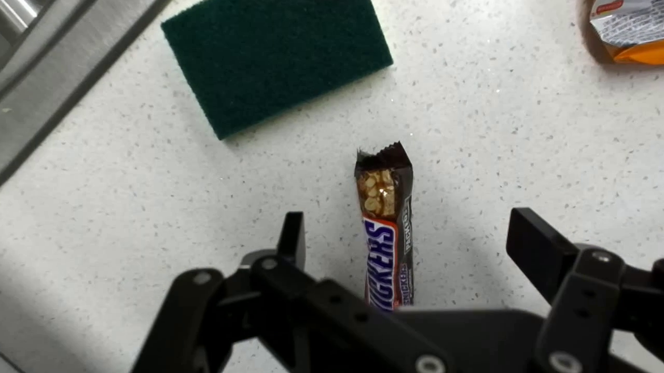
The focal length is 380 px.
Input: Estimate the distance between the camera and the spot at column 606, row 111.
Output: 216 millimetres
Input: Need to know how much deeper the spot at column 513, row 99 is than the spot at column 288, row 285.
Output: 115 millimetres
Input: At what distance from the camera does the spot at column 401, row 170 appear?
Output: 221 millimetres
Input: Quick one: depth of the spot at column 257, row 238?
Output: 257 millimetres
